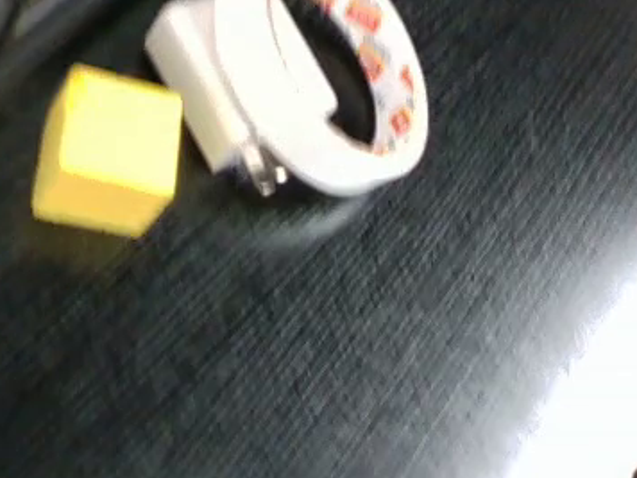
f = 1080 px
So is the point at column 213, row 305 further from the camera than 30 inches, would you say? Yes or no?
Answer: no
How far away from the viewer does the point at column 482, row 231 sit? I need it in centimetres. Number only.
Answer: 43.6
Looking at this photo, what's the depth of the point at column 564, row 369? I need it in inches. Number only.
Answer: 16.8
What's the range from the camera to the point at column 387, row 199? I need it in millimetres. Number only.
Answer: 422
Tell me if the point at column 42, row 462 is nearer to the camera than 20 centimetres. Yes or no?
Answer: no
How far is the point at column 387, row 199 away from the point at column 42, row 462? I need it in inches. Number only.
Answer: 6.7
